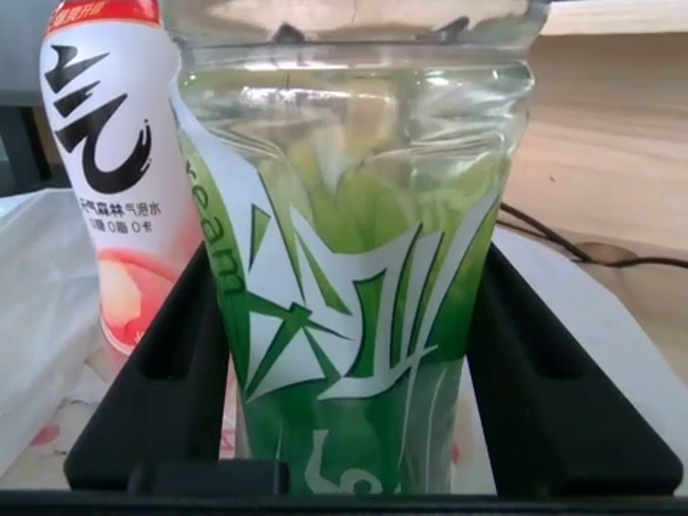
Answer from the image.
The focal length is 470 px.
> Range to the spot at (427, 221)? A rough figure will do.
77 millimetres
> How much distance separates the camera from the spot at (121, 55)? A rough figure will do.
148 millimetres
> is there a green-labelled bottle here
Answer yes or no.
yes
> Estimate depth: the pink-labelled bottle. A rough figure will do. If it isn't there, say "none".
161 millimetres
